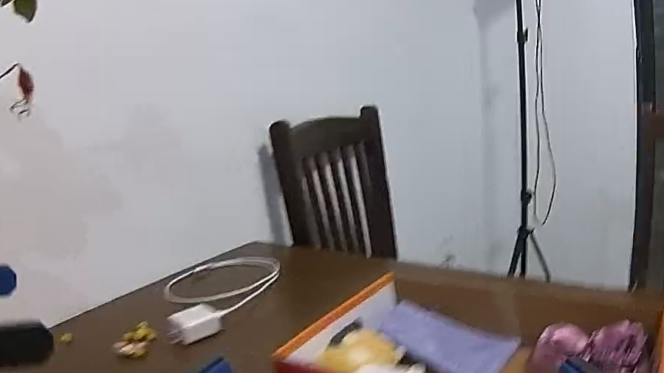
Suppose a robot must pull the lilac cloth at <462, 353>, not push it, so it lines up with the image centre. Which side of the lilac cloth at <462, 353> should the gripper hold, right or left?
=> left
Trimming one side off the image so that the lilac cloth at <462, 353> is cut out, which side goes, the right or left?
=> right
